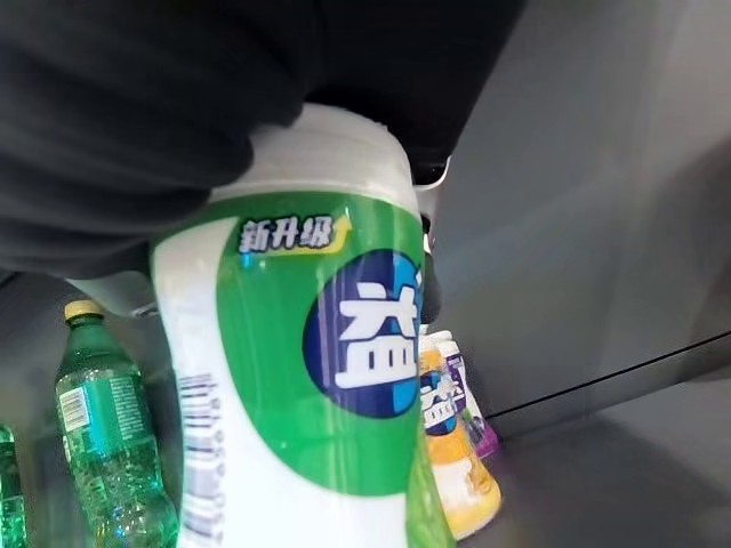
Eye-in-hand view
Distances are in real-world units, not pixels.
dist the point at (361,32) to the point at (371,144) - 0.7 inches.
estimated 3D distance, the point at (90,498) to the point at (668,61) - 21.3 inches.
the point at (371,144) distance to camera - 2.5 inches.
